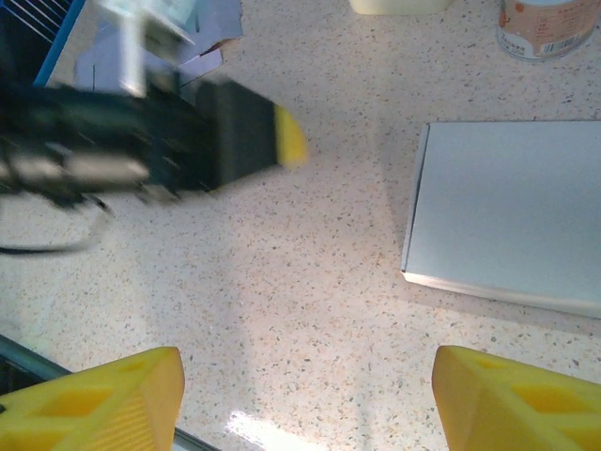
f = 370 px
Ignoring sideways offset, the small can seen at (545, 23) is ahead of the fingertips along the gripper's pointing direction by 257 millimetres.
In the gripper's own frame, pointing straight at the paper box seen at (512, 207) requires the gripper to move down.
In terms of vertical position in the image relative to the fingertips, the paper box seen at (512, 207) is further up.
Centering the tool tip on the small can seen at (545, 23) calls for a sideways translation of 186 millimetres right.
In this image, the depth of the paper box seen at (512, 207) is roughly 263 millimetres.
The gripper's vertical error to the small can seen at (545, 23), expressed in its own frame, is 90 millimetres up.
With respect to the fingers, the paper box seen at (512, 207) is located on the right.
